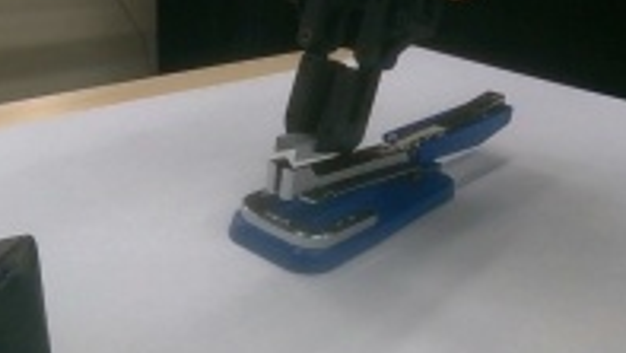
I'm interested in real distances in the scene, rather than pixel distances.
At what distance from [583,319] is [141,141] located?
0.267 meters

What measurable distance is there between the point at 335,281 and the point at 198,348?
0.075 meters

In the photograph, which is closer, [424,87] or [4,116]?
[4,116]

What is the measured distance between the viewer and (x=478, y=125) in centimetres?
41.6

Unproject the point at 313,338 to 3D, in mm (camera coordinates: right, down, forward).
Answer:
(0, 61, 259)

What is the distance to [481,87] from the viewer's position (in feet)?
2.065

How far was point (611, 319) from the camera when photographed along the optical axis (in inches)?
11.60

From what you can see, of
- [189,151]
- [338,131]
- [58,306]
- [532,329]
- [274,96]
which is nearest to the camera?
[58,306]

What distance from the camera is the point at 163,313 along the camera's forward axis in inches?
10.37

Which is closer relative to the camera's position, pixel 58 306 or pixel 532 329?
pixel 58 306

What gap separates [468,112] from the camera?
1.390 feet

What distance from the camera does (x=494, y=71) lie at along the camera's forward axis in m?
0.693

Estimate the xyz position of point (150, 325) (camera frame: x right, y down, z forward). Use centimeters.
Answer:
(-6.1, 5.6, 25.4)

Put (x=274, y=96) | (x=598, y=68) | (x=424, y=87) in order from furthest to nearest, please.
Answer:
(x=598, y=68) > (x=424, y=87) > (x=274, y=96)

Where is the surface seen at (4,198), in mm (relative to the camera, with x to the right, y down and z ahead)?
(-150, 11, 333)

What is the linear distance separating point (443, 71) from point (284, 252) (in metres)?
0.414

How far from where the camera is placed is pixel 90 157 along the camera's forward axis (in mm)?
389

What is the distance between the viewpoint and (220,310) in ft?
0.883

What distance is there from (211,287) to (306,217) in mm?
56

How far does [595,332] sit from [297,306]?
0.409ft

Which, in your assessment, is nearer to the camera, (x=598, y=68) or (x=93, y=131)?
(x=93, y=131)

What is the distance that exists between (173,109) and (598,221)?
281 mm

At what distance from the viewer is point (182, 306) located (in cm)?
26.8
